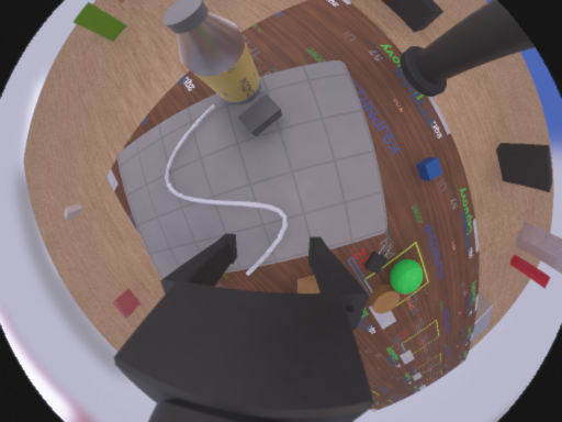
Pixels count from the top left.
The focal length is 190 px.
1. I'm trying to tell which is farther from the camera, the bottle at (214, 51) or the cylinder at (384, 299).
(1) the cylinder (2) the bottle
(1) the cylinder
2. I'm trying to tell which is farther from the camera, the plug at (377, 261) or the block at (260, 115).
(1) the plug (2) the block
(1) the plug
3. I'm trying to tell which is farther from the camera, the surface at (81, 236) or the ball at (406, 276).
(1) the surface at (81, 236) (2) the ball at (406, 276)
(1) the surface at (81, 236)
4. I'm trying to tell which is farther from the camera, the surface at (303, 269) or the surface at (377, 150).
(1) the surface at (303, 269) (2) the surface at (377, 150)
(1) the surface at (303, 269)
5. I'm trying to tell which is farther from the camera, the surface at (308, 162) or the surface at (126, 266).
(1) the surface at (308, 162) (2) the surface at (126, 266)
(2) the surface at (126, 266)
6. I'm trying to tell which is farther from the camera, the surface at (157, 219) or the surface at (253, 145).
(1) the surface at (157, 219) (2) the surface at (253, 145)
(1) the surface at (157, 219)
